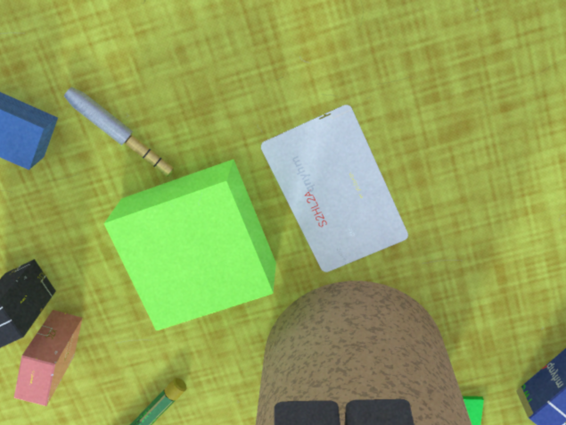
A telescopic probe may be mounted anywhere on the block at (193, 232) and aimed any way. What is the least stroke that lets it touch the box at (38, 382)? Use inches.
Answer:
2
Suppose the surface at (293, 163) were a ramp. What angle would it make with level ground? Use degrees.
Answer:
0
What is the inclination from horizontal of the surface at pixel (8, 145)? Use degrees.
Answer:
0
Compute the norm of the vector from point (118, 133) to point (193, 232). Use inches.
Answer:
3
